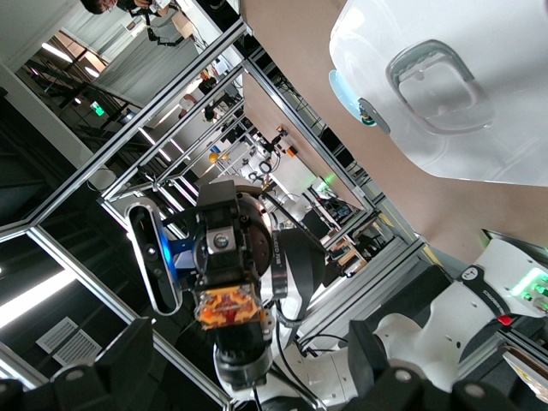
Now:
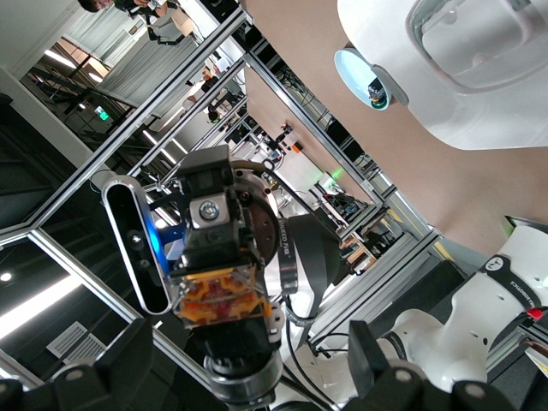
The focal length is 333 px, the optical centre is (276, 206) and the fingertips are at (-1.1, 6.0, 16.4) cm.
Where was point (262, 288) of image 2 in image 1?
[259, 300]
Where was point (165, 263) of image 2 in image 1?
[174, 271]
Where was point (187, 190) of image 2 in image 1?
[203, 222]
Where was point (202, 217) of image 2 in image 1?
[215, 245]
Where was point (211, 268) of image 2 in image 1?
[223, 286]
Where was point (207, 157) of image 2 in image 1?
[219, 195]
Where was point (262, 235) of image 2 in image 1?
[258, 252]
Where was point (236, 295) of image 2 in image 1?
[240, 305]
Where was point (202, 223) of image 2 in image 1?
[215, 250]
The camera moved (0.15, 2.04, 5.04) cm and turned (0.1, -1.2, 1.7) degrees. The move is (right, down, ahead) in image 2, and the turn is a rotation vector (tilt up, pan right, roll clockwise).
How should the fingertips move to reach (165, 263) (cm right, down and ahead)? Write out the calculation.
Same point in image 1: (174, 271)
Lens distortion: small
Corrected for the turn = (174, 271) rotated by (-0.1, 1.2, -1.7) degrees = (184, 274)
Disparity in x = 184 - 165 = 19 px
Pixels from centre = 184 - 276 = -92 px
Depth = (focal length * move right - pixels from centre * move ahead) / disparity = (333 * 0.15 - (-92) * 5.04) / 19 = (49.95 - (-463.68)) / 19 = 513.63 / 19 = 27.0 cm
Right of the camera = (x - centre x) * depth / focal length = (165 - 276) * 27.0 / 333 = -9.0 cm
Down from the camera = (y - centre y) * depth / focal length = (263 - 206) * 27.0 / 333 = 4.6 cm
Offset = (right, down, depth) - fingertips = (-9.0, 4.6, 27.0) - (-1.1, 6.0, 16.4) = (-7.9, -1.4, 10.6) cm
Would closing now pinch that exact spot? no
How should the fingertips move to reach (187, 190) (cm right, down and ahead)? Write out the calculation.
Same point in image 1: (203, 222)
Lens distortion: small
Corrected for the turn = (203, 222) rotated by (-0.1, 1.2, -1.7) degrees = (211, 225)
Disparity in y = 225 - 190 = 35 px
Pixels from centre = 225 - 206 = 19 px
Depth = (focal length * move down - pixels from centre * move ahead) / disparity = (333 * 2.04 - 19 * 5.04) / 35 = (679.32 - 95.76) / 35 = 583.56 / 35 = 16.7 cm
Right of the camera = (x - centre x) * depth / focal length = (187 - 276) * 16.7 / 333 = -4.5 cm
Down from the camera = (y - centre y) * depth / focal length = (190 - 206) * 16.7 / 333 = -0.8 cm
Offset = (right, down, depth) - fingertips = (-4.5, -0.8, 16.7) - (-1.1, 6.0, 16.4) = (-3.4, -6.8, 0.3) cm
Would closing now pinch that exact spot? no
